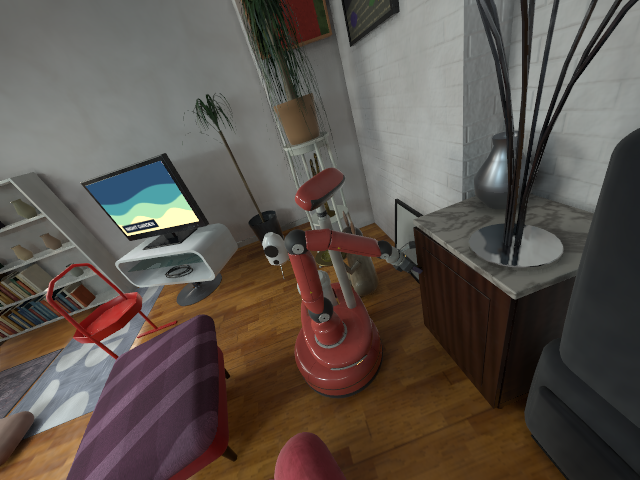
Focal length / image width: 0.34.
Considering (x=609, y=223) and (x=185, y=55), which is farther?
(x=185, y=55)

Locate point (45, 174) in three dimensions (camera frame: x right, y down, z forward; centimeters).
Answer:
(-255.2, -60.9, 222.4)

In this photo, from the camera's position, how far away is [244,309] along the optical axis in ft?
6.436

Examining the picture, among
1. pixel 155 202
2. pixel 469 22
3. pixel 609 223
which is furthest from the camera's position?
pixel 155 202

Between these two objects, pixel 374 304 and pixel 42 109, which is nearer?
pixel 374 304

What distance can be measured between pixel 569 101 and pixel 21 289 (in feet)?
13.973

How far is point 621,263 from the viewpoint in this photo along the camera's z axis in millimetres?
425

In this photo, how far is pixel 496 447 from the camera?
0.892 m

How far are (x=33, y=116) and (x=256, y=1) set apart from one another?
2249 millimetres

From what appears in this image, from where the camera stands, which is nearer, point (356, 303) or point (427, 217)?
point (427, 217)

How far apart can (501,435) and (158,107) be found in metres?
3.160

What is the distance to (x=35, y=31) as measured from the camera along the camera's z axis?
1804 millimetres

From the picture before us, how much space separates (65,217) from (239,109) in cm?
198.2

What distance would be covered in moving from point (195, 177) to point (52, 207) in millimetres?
1272

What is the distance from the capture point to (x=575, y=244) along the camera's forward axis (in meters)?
0.657

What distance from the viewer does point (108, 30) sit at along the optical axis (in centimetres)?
187.8

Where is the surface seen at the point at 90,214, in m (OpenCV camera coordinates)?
(-2.355, -0.262, 2.455)

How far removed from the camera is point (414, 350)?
1.277 metres

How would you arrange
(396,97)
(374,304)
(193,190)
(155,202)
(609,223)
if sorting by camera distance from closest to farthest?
(609,223)
(396,97)
(374,304)
(155,202)
(193,190)

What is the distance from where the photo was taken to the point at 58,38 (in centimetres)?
184.4

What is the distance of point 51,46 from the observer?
1856mm

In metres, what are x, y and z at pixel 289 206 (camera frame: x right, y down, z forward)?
(-0.363, -0.399, 2.846)

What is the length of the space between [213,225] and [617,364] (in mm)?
2312
